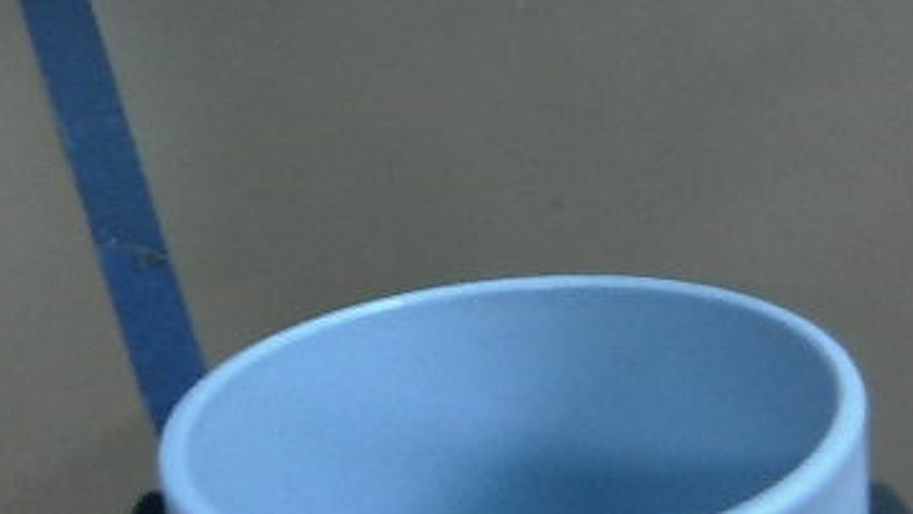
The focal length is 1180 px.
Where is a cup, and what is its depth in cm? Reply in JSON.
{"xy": [555, 494], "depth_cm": 17.0}
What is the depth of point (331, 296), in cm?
18.4
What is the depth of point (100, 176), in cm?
18.0
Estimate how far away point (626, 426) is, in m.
0.173
